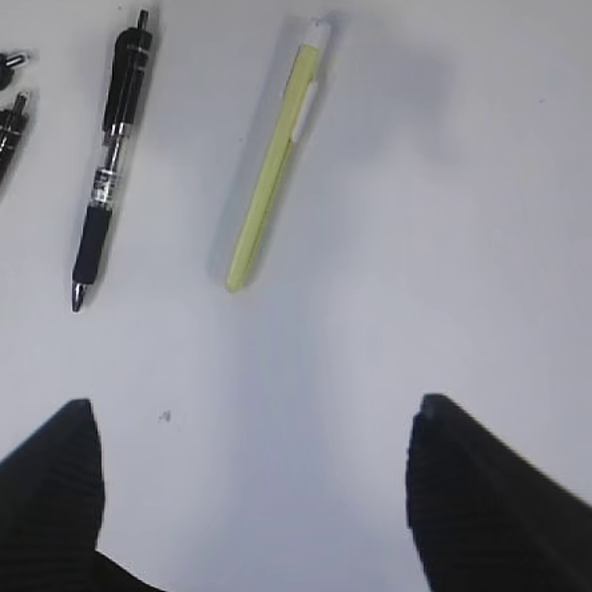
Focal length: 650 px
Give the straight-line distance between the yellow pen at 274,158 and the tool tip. approximately 7.6 in
